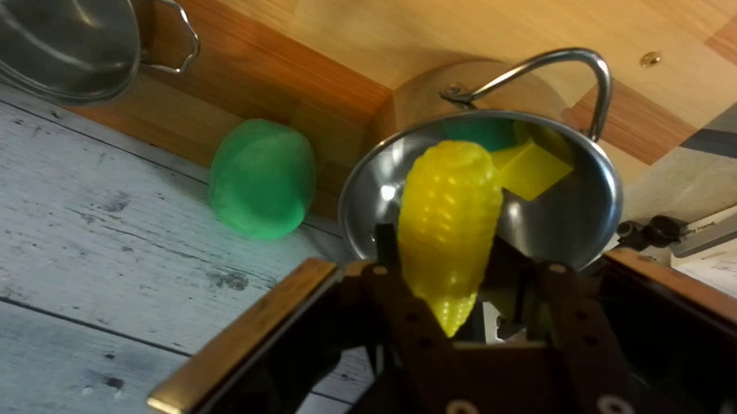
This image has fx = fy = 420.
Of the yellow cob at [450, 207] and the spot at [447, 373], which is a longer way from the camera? the yellow cob at [450, 207]
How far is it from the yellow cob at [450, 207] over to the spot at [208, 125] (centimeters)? about 18.0 cm
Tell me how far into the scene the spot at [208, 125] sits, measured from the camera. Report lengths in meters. about 0.258 m
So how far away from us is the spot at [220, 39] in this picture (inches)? about 8.7 in
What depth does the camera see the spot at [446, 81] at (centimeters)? about 19.7 cm
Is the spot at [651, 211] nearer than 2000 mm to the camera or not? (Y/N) Y
